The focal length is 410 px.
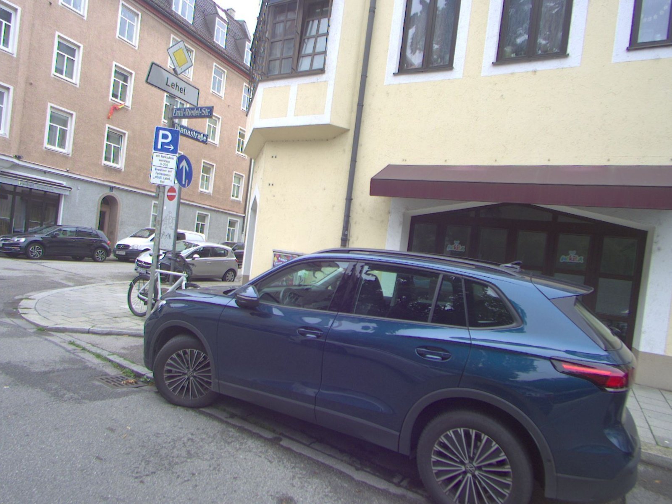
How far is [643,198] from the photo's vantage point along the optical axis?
6.05 meters

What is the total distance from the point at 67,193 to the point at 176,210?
40.5ft

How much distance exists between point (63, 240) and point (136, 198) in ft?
29.0

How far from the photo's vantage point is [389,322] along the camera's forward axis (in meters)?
3.04

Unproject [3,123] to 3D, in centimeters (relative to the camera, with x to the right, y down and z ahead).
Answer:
(-1466, -547, 1768)

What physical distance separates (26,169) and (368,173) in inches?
725

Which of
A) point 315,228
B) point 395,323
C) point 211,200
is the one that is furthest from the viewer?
point 211,200

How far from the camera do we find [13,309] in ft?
23.0

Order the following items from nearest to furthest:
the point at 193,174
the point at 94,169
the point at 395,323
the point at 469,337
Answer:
the point at 469,337, the point at 395,323, the point at 193,174, the point at 94,169

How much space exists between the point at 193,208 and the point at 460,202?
23.9 m

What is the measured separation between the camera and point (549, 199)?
21.6ft

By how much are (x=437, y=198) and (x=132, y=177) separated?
21.8 metres

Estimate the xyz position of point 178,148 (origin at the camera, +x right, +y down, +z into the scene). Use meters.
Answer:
(-2.71, -1.70, 7.03)

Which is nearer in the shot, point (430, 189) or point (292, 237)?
point (430, 189)

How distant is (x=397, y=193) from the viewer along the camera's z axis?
766cm

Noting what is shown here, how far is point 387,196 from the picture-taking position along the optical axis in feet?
25.9

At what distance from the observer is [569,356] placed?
2.52 meters

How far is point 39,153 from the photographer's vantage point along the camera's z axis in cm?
1933

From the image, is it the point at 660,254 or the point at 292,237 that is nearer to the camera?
the point at 660,254

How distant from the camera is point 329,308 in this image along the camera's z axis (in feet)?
10.4

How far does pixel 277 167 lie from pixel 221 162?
22268 mm

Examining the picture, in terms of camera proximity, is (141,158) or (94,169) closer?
(94,169)

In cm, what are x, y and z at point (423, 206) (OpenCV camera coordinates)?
(171, -85, 822)
